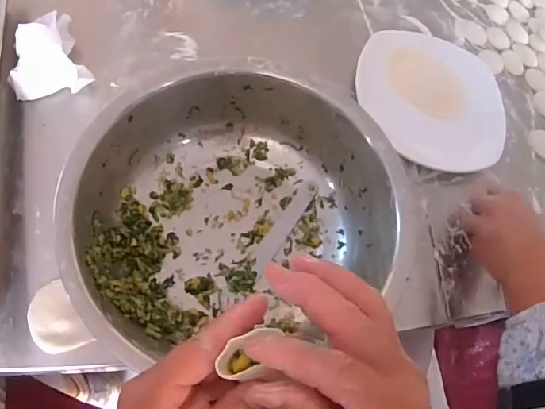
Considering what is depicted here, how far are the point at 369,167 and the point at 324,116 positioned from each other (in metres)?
0.063

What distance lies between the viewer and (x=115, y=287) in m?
0.378

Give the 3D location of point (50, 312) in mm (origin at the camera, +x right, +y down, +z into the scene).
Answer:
(-204, 99, 409)

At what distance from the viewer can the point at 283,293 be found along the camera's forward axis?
0.766 feet

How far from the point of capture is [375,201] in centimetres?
42.7

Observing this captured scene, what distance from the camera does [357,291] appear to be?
246mm

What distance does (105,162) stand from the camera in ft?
1.343

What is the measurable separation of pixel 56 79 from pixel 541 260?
0.497 m

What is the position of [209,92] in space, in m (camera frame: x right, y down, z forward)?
(-0.059, -0.108, 0.456)

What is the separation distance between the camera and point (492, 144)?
519 mm

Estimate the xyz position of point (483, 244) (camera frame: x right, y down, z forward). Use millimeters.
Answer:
(201, 34, 431)

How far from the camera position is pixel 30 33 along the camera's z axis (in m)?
0.468

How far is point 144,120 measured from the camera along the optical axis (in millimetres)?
431

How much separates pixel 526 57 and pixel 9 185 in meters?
0.694

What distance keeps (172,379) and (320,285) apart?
86 millimetres

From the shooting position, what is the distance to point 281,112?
1.522 feet
